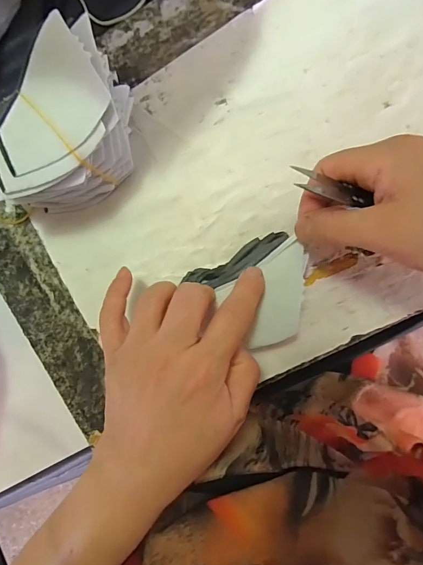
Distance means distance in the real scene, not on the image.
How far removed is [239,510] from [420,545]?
115mm

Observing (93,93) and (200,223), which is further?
(200,223)

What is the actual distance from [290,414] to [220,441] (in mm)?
168

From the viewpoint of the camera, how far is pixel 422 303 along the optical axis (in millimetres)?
294

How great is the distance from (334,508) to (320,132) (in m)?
0.27

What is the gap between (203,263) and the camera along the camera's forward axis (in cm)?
29.2

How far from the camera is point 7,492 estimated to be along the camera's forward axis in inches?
13.26

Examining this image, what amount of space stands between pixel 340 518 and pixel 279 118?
0.948ft

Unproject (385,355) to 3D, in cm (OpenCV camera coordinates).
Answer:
(19.2, 8.1, 42.0)

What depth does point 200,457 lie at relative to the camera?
20.8 cm

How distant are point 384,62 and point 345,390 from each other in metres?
0.29

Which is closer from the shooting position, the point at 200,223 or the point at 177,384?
the point at 177,384

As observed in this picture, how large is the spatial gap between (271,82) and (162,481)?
0.28 m

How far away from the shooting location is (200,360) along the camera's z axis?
21.1cm

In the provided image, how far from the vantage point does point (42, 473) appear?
34.3cm

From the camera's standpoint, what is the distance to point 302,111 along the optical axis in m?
0.28

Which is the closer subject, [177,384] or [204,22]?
[177,384]

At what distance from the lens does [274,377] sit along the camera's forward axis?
30.2 cm

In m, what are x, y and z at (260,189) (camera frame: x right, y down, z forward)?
(0.037, -0.070, 0.287)

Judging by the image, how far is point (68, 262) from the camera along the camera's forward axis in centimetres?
29.6

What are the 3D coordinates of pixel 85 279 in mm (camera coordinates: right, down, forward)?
(-104, -2, 298)
